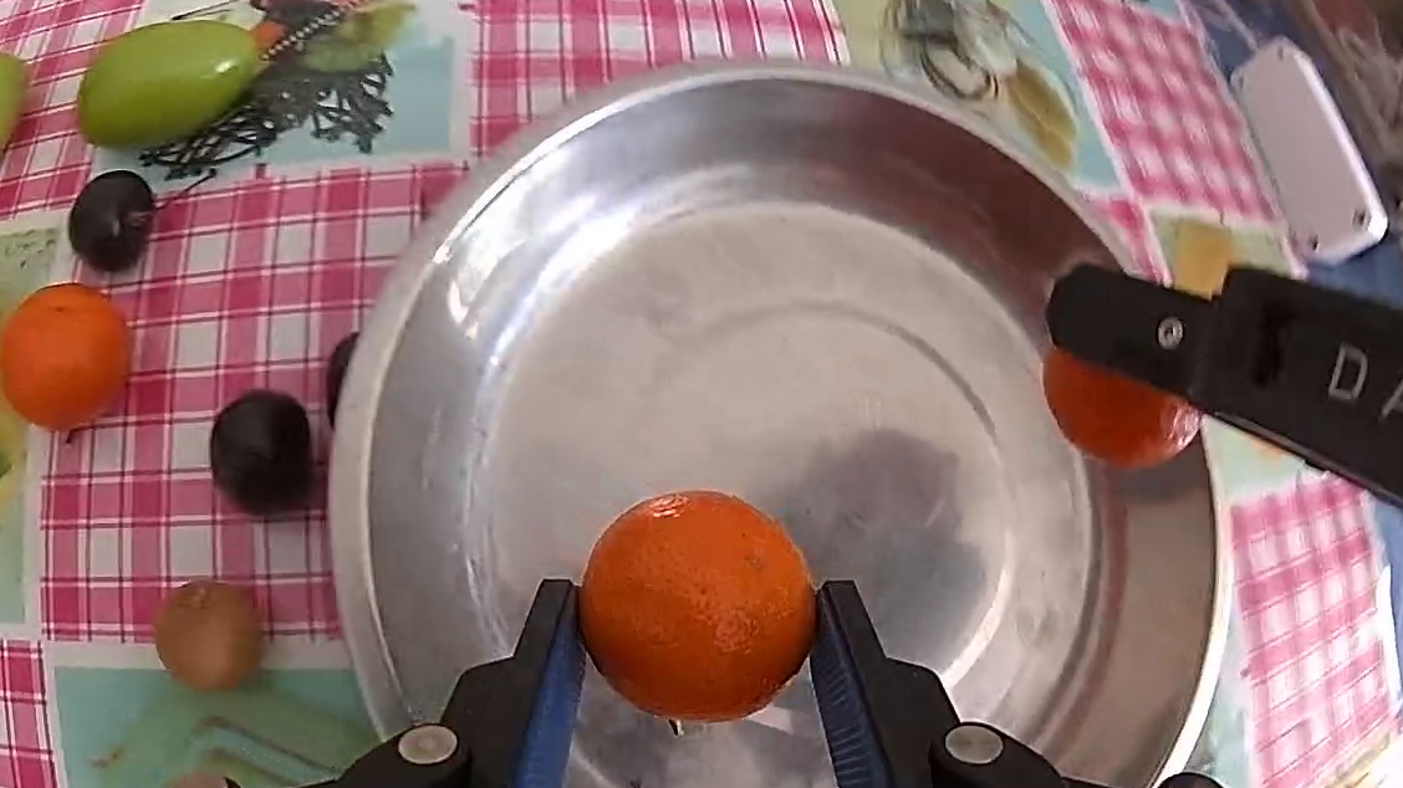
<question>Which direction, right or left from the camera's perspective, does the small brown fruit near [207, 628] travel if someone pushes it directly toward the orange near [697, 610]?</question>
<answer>right</answer>
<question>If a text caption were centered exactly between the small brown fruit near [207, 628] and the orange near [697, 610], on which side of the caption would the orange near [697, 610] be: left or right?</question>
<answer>right</answer>
